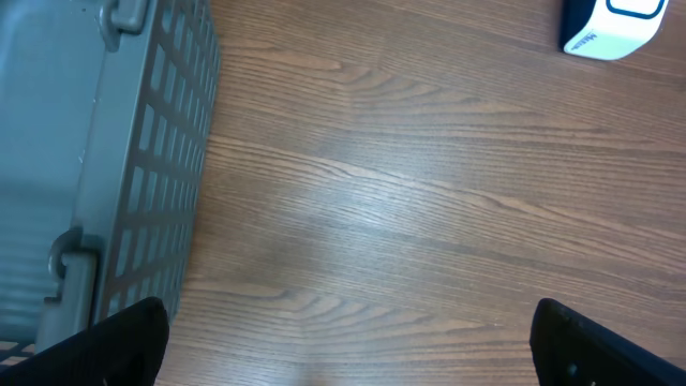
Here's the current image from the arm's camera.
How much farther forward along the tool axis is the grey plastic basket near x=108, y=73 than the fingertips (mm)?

109 millimeters

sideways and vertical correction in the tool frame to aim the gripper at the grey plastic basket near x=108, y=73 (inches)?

left: 4.6 inches, up: 2.0 inches

